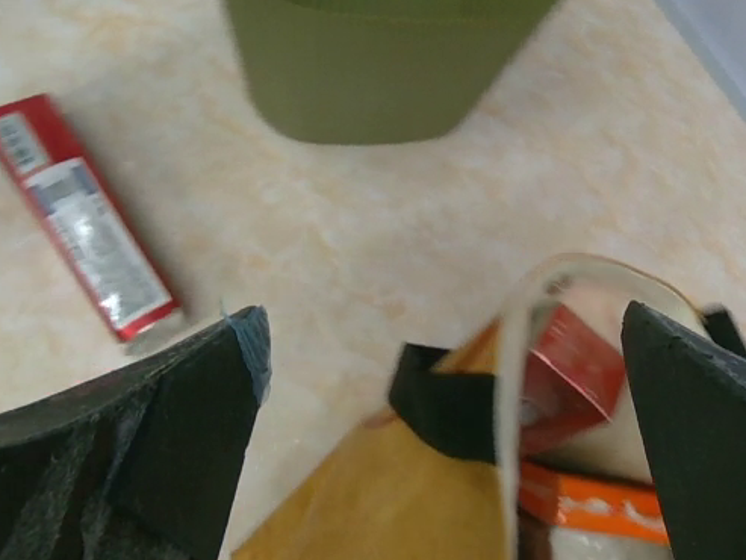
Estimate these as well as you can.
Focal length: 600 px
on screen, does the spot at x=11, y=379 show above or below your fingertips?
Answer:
below
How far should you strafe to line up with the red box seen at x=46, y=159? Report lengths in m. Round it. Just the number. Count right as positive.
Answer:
-0.27
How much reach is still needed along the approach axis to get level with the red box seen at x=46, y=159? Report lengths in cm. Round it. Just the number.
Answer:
21
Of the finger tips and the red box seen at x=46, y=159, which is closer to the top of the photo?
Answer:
the red box seen at x=46, y=159
